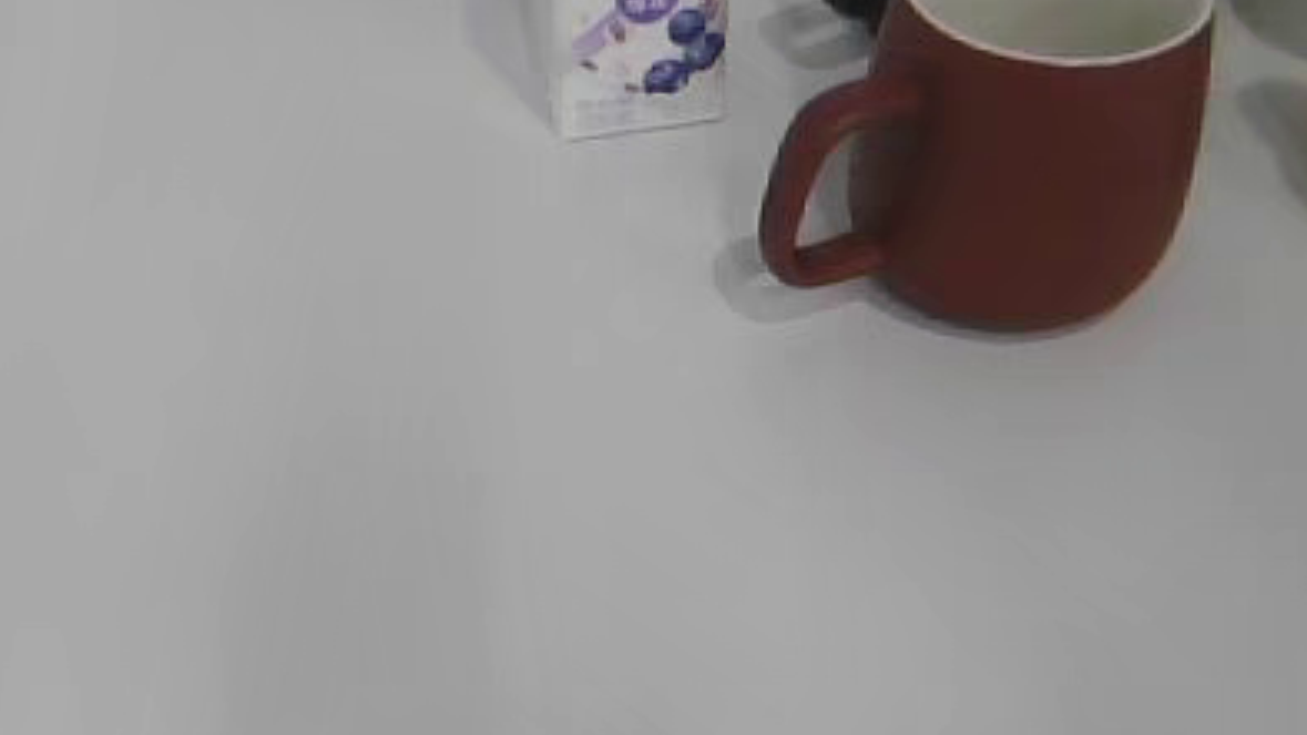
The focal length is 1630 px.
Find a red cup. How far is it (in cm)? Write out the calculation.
Location: (1025, 108)
Opposite edges: (863, 80), (1194, 156)
Size in the image = sqrt((1194 - 863)^2 + (156 - 80)^2) = 340 px
Physical size ≈ 8.6 cm
Depth = focal length * physical size / size in the image = 1630 * 8.6 / 340 = 41.2 cm
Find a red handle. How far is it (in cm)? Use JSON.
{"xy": [872, 101], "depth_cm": 41.1}
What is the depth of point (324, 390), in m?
0.439
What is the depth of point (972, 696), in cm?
36.4
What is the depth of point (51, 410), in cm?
43.5
